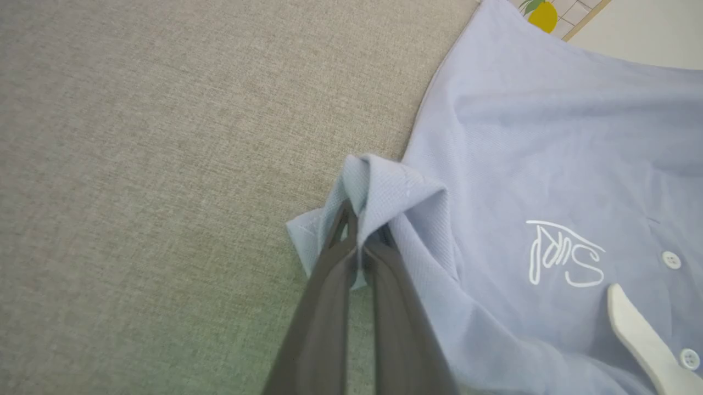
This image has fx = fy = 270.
<question>Depth check: is the point at column 574, row 326 in front of the point at column 399, row 29 from the camera's point of view?</question>
<answer>yes</answer>
<question>Which one is closer up, the point at column 82, row 327 or the point at column 335, row 84?</question>
<answer>Should be the point at column 82, row 327.</answer>
<question>In this picture, how far from the camera is the point at column 281, row 277?</question>
<answer>Depth: 0.118m.</answer>
<question>Tell me the distance from the viewpoint to the point at column 601, row 213.</question>
<answer>Maybe 0.179m.</answer>
<question>In this picture, how far from the camera is the point at column 273, row 217?</question>
<answer>About 0.126m.</answer>
